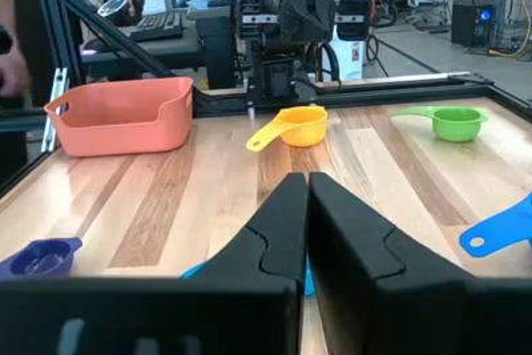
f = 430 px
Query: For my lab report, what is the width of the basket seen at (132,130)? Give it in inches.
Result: Close to 8 in.
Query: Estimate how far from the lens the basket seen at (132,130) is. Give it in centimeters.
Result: Around 62 cm.
